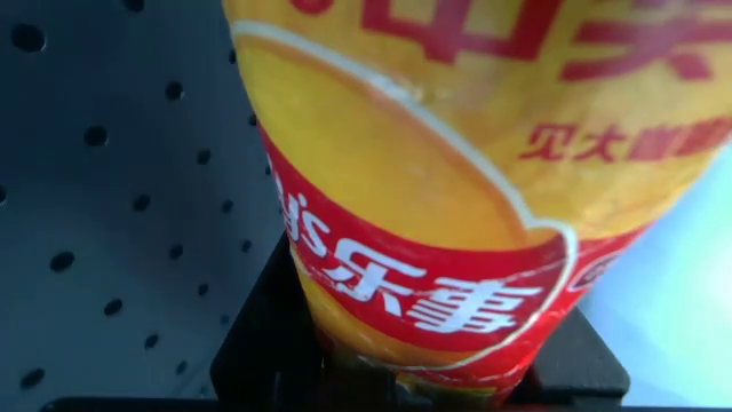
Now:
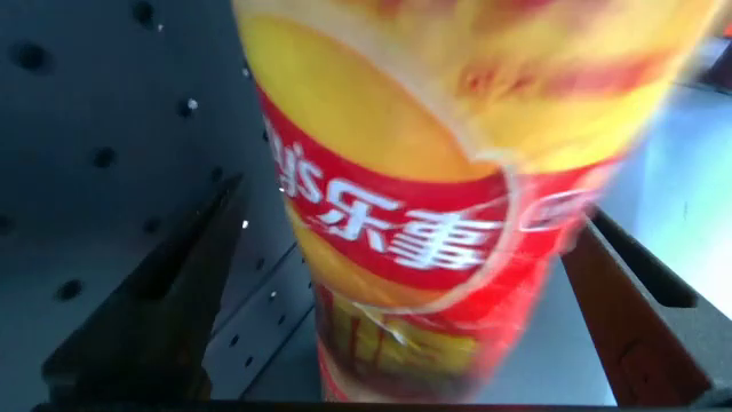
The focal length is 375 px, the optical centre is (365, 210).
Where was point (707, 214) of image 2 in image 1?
[673, 226]
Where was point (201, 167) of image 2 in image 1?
[215, 204]
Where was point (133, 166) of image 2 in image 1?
[160, 209]
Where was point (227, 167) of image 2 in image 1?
[235, 201]
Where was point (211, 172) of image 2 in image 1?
[222, 207]
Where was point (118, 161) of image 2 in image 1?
[149, 207]
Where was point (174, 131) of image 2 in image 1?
[193, 177]
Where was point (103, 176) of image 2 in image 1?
[137, 220]
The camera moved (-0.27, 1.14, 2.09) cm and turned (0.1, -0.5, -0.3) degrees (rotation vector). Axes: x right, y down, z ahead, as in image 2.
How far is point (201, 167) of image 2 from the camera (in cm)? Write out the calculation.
In image 1: (215, 204)
Lens distortion: small
Corrected for the turn = (215, 204) rotated by (-0.1, 0.5, 0.3) degrees = (219, 204)
Parallax in y = 204 − 167 = 37 px
Pixels from centre = 204 − 210 = -6 px
Depth = (focal length × move down − pixels from centre × move ahead) ÷ parallax = (375 × 1.14 − (-6) × 2.09) ÷ 37 = (427.5 − (-12.54)) ÷ 37 = 440.04 ÷ 37 = 11.9 cm
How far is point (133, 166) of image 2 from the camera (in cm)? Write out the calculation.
In image 1: (160, 209)
Lens distortion: small
Corrected for the turn = (160, 209) rotated by (-0.1, 0.5, 0.3) degrees = (164, 209)
Parallax in y = 209 − 166 = 43 px
Pixels from centre = 209 − 210 = -1 px
Depth = (focal length × move down − pixels from centre × move ahead) ÷ parallax = (375 × 1.14 − (-1) × 2.09) ÷ 43 = (427.5 − (-2.09)) ÷ 43 = 429.59 ÷ 43 = 10.0 cm
